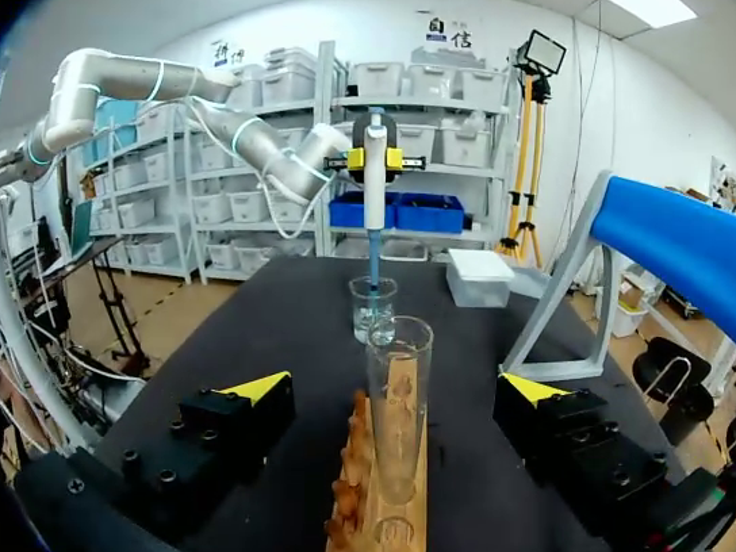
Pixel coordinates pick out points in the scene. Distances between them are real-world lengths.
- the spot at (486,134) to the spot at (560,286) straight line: 149.4 cm.
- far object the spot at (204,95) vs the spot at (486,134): The spot at (486,134).
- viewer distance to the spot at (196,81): 46.2 cm.
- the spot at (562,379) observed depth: 29.9 cm.
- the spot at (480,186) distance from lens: 206.4 cm.
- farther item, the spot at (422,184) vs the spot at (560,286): The spot at (422,184).
